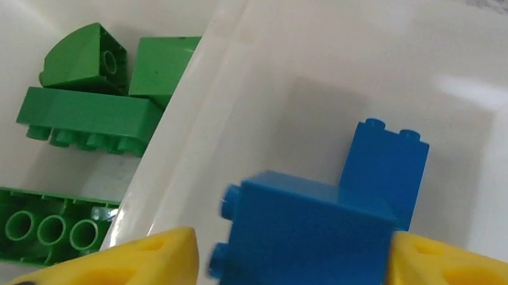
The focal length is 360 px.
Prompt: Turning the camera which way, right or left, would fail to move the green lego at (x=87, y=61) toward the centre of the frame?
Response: right

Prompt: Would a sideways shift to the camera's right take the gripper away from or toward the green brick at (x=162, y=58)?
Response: away from

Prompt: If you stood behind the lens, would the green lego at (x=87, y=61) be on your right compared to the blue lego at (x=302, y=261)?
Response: no

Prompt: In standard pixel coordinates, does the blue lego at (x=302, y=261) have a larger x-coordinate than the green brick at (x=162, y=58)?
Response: yes

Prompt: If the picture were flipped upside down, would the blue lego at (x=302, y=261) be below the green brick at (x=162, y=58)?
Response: no

